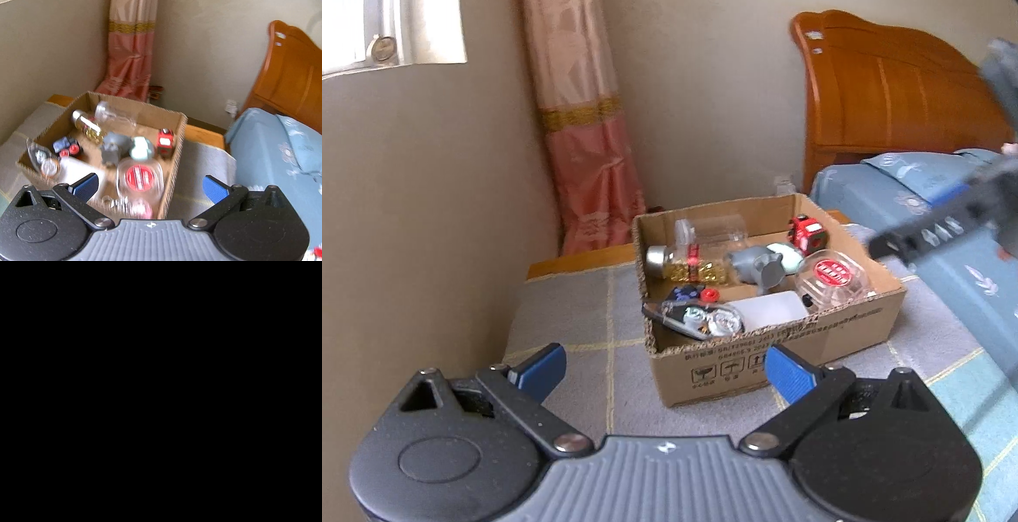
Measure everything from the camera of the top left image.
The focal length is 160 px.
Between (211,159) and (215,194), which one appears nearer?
(215,194)

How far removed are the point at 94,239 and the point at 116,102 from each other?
35.0 cm

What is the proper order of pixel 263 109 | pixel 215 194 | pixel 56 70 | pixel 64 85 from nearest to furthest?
pixel 215 194, pixel 56 70, pixel 64 85, pixel 263 109

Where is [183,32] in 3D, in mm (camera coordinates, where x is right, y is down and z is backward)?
(149, -627, -894)

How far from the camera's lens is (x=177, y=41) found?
0.94m

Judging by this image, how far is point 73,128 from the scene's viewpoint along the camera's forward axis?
1.128 ft

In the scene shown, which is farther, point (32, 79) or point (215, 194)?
point (32, 79)

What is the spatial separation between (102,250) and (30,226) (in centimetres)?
3.2

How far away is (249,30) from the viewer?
30.02 inches

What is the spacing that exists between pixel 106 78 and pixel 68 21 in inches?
17.28

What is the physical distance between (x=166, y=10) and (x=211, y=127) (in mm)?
946

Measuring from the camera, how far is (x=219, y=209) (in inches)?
2.56

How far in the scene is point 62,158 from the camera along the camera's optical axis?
234 mm

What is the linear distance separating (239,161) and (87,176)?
85.4 centimetres

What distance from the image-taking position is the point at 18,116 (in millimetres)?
363

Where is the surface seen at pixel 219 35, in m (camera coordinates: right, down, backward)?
(0.375, -0.603, -0.850)

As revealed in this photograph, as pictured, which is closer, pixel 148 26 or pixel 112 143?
pixel 112 143

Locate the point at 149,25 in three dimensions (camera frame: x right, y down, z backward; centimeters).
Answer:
(-5.4, -53.6, -69.8)

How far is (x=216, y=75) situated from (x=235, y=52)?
0.21 m

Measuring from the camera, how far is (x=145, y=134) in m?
0.38

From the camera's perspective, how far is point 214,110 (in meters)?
1.21

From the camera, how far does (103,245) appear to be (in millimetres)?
41

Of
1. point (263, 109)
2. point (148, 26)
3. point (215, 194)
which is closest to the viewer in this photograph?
point (215, 194)
